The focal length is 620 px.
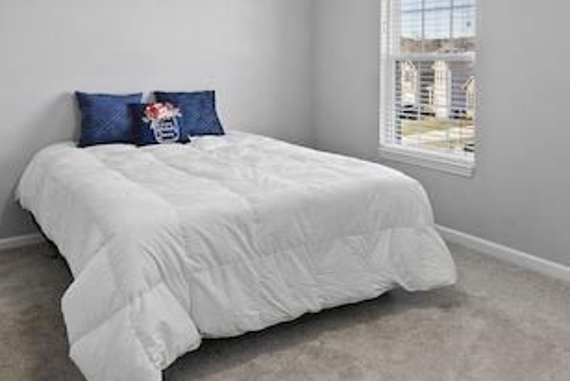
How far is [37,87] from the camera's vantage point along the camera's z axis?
13.4 feet

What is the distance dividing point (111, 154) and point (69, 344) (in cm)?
147

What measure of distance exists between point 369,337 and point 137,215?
1169mm

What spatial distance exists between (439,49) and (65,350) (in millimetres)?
3026

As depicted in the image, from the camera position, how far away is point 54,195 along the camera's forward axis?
10.9 feet

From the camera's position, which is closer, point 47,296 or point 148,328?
point 148,328

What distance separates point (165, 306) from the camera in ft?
7.89

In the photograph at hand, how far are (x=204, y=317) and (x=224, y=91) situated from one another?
2696 millimetres

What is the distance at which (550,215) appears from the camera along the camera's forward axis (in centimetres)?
363

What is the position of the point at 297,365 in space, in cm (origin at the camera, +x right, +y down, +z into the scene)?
(5, 71, 262)

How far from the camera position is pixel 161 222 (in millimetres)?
2502

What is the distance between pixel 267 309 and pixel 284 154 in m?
1.36

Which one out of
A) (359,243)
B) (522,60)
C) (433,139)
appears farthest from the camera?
(433,139)

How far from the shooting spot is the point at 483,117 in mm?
3948

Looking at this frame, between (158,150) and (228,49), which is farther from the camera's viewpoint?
(228,49)

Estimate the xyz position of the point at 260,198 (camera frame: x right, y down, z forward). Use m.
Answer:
(-0.11, 0.03, 2.81)

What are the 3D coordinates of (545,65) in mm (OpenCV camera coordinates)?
(1497, -726, 3548)

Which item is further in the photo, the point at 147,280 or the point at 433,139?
the point at 433,139

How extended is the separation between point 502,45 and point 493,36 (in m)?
0.09

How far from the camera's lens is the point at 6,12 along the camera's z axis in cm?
390

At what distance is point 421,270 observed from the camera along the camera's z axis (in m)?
3.16

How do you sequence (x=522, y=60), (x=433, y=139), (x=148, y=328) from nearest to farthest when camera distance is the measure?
(x=148, y=328)
(x=522, y=60)
(x=433, y=139)

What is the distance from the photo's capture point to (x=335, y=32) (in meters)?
5.06
